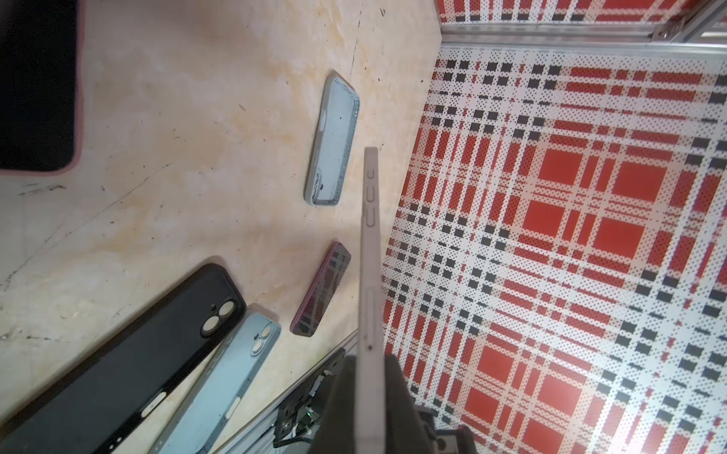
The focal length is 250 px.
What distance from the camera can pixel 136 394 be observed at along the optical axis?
20.4 cm

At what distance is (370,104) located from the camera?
40.6 centimetres

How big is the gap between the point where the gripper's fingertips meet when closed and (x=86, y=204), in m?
0.18

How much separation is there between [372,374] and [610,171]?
717 mm

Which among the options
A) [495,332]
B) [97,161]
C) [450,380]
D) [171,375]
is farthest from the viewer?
[450,380]

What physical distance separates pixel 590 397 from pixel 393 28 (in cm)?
81.3

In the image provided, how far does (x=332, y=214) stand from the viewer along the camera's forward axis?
15.54 inches

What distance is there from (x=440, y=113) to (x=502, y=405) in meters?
0.72

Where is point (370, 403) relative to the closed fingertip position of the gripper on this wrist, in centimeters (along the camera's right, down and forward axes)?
(0.1, -0.9, -3.0)

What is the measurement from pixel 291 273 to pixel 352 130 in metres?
0.21

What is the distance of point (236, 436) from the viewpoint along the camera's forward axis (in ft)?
1.09

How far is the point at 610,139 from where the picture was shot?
1.792ft

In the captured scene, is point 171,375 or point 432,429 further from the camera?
point 171,375

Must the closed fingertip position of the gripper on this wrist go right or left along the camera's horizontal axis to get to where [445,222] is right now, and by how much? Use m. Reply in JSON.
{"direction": "right", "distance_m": 0.208}

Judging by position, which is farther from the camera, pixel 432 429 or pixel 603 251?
pixel 603 251

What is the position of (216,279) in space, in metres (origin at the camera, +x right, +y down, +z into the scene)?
(-0.141, 0.047, 0.237)

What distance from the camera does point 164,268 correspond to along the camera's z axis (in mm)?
198

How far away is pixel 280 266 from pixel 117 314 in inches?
6.09

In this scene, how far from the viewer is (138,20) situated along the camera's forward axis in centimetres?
14.8

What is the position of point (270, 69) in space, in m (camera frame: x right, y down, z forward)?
(-0.090, -0.132, 0.233)

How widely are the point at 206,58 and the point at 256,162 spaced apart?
0.08 metres

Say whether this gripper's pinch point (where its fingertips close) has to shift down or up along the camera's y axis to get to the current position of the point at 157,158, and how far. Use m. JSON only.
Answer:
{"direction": "up", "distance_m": 0.093}

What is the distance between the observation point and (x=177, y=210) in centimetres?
19.5

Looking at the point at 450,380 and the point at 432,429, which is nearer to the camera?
the point at 432,429

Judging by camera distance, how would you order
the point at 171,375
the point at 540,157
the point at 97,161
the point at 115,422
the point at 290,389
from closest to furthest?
1. the point at 97,161
2. the point at 115,422
3. the point at 171,375
4. the point at 290,389
5. the point at 540,157

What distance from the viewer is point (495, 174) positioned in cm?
63.9

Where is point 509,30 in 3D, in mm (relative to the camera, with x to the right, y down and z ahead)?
(326, -422, 591)
